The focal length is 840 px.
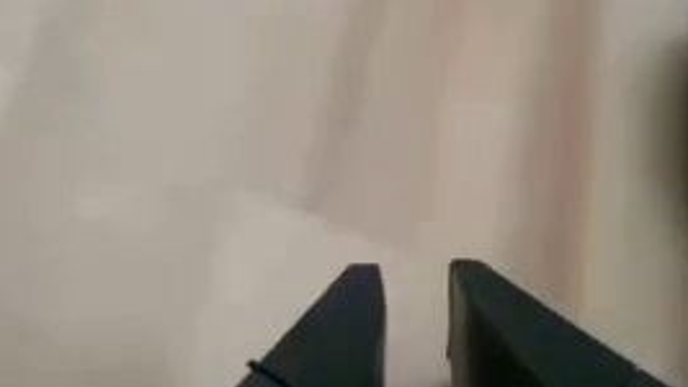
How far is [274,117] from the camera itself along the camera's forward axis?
0.587 ft

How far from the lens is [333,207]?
0.181 metres

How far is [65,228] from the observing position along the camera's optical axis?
0.496 ft

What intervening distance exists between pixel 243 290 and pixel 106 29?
5.9cm

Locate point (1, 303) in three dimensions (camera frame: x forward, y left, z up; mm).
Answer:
(143, 59, -19)

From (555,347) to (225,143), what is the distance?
0.106 metres

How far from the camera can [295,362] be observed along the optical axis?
75 mm

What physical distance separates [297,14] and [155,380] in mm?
86

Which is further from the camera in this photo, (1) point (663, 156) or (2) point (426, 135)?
(1) point (663, 156)

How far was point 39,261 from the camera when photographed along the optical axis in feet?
0.484

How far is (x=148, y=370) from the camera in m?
0.152

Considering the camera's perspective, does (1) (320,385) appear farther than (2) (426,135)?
No

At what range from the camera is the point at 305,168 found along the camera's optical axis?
0.589ft

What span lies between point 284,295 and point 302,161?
0.030m

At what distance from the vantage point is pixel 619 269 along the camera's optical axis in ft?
0.718

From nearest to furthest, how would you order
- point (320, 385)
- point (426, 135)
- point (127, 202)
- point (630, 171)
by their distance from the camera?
point (320, 385) → point (127, 202) → point (426, 135) → point (630, 171)

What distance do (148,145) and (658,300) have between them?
0.463ft

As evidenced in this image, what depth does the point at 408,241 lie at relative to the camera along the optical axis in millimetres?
188

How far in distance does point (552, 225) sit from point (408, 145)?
0.045 metres

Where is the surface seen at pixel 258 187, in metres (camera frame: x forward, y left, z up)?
(0.173, 0.018, 0.002)

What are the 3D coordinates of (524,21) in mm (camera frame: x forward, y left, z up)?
(226, -49, 47)

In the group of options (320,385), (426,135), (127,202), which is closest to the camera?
(320,385)

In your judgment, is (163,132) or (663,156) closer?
(163,132)
